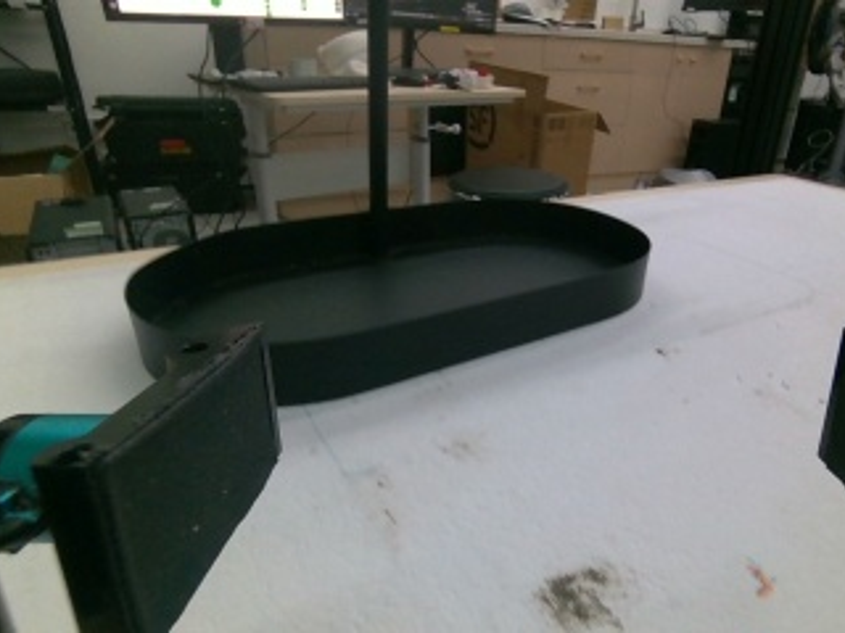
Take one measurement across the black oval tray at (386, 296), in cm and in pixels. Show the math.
Physical size: about 25.4 cm
Edge pixels: (135, 332), (643, 269)
Size in pixels = sqrt((643 - 135)^2 + (332 - 269)^2) = 512 px
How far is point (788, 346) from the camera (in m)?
0.305
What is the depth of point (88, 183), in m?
2.271
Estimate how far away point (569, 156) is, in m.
2.454
